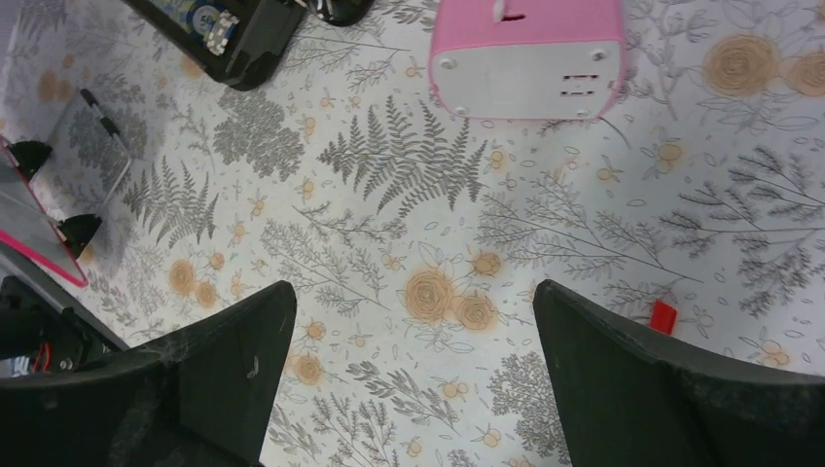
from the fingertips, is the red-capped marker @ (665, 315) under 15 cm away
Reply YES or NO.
NO
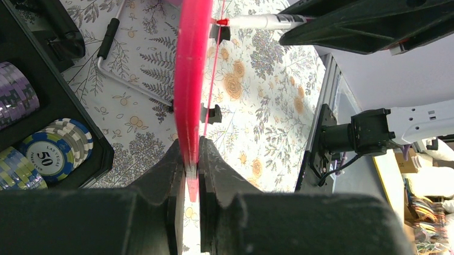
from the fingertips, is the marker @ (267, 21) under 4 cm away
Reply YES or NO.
NO
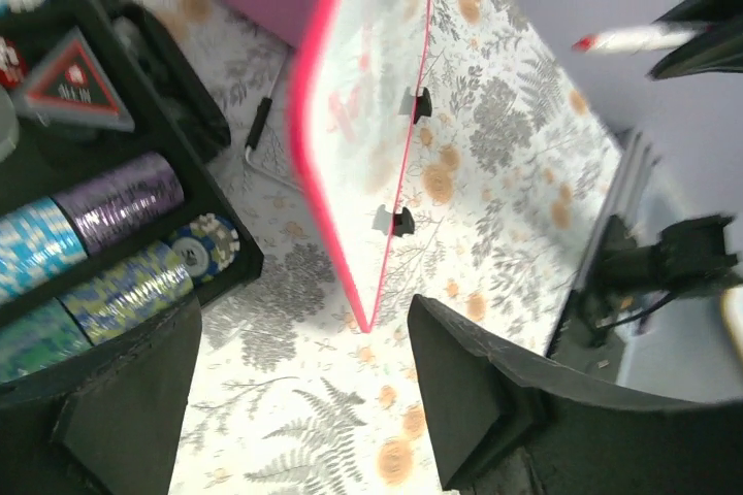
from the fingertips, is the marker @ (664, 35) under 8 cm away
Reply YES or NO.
NO
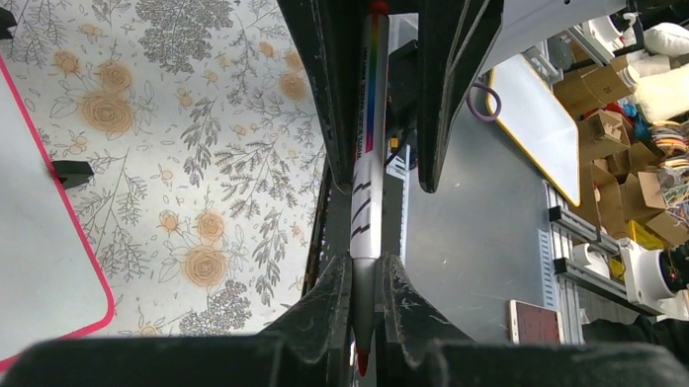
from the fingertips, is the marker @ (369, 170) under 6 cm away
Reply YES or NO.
YES
